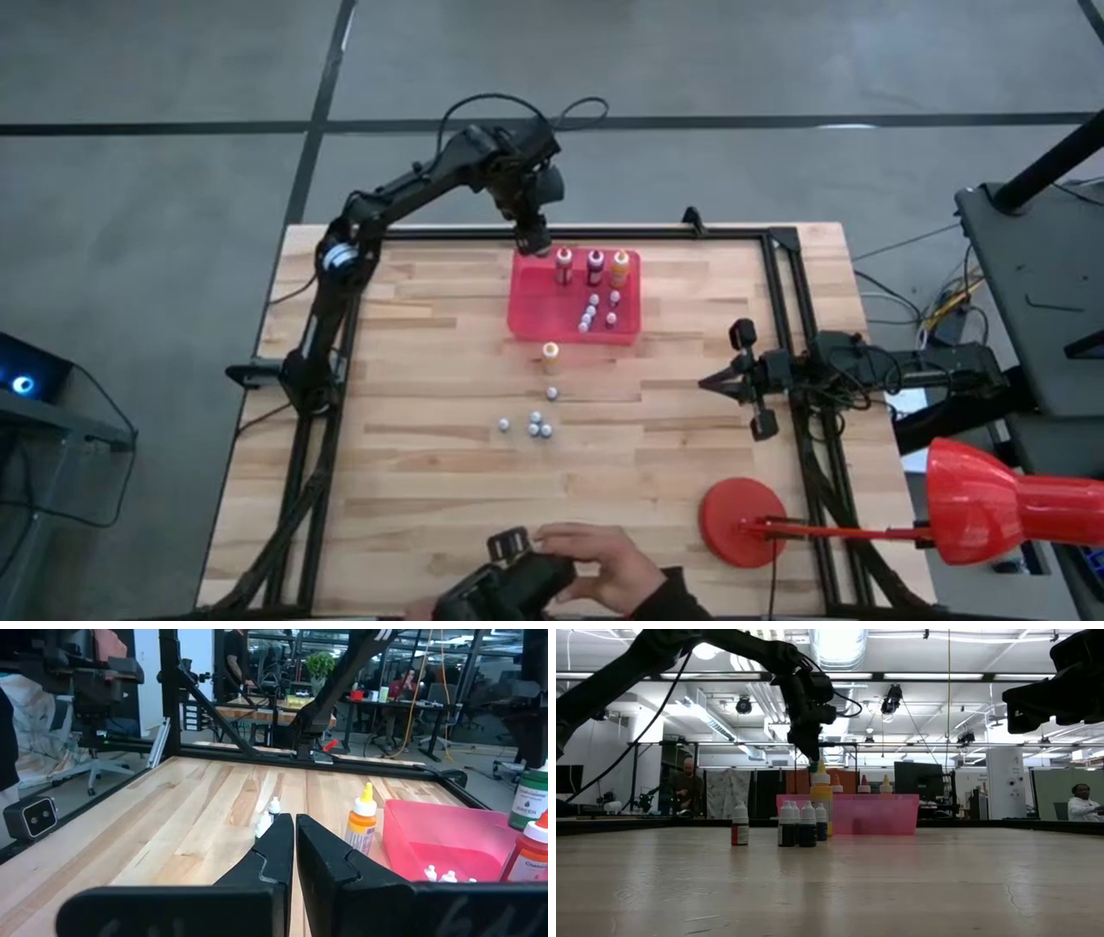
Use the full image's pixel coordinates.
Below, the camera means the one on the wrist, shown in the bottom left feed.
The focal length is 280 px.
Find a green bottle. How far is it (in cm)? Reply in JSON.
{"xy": [533, 804], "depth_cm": 34.3}
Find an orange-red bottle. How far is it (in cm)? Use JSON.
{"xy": [533, 853], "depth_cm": 31.4}
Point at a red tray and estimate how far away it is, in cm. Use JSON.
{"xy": [445, 834], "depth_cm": 44.1}
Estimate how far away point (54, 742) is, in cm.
277.3
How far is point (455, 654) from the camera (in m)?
3.867
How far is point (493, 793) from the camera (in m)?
3.013
